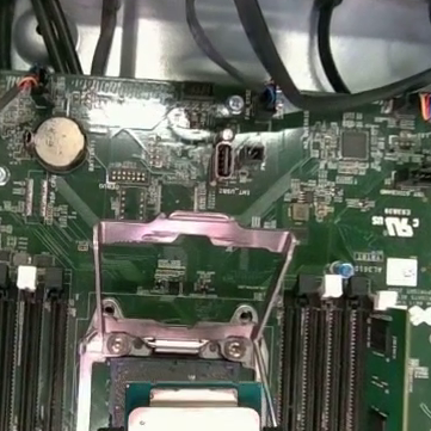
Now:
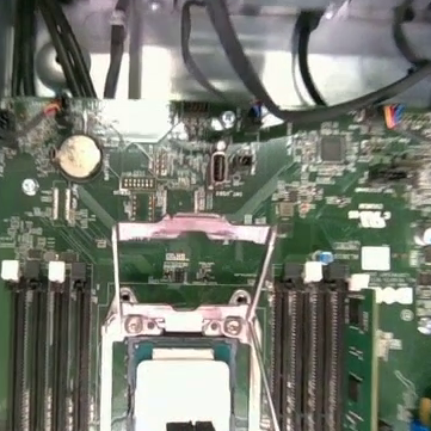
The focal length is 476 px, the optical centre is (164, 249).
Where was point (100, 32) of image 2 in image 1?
[90, 1]
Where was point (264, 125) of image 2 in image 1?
[278, 113]
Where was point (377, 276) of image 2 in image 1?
[404, 293]
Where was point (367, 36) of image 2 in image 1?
[394, 18]
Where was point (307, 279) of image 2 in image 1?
[325, 295]
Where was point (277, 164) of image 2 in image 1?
[291, 159]
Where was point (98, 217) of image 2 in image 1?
[79, 215]
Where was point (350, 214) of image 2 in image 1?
[374, 220]
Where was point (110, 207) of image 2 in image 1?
[94, 202]
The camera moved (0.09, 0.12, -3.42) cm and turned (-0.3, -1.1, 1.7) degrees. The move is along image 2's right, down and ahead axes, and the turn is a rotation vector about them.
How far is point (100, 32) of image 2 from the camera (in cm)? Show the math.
Same point in image 1: (90, 1)
Lens distortion: small
With the camera's turn undone = (90, 1) rotated by (0.3, 1.1, -1.7) degrees = (92, 1)
Shift in y = 1 - 32 = -31 px
Pixels from centre = 1 - 249 = -248 px
Depth = (focal length * move down - pixels from centre * move ahead) / shift = (476 * 0.12 - (-248) * (-3.42)) / (-31) = (57.12 - 848.16) / (-31) = -791.04 / (-31) = 25.5 cm
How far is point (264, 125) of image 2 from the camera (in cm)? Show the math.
Same point in image 1: (278, 113)
Lens distortion: small
With the camera's turn undone = (278, 113) rotated by (0.3, 1.1, -1.7) degrees = (284, 106)
Shift in x = 284 - 264 = 20 px
Pixels from centre = 284 - 164 = 120 px
Depth = (focal length * move right - pixels from centre * move ahead) / shift = (476 * 0.09 - 120 * (-3.42)) / 20 = (42.84 - (-410.4)) / 20 = 453.24 / 20 = 22.7 cm
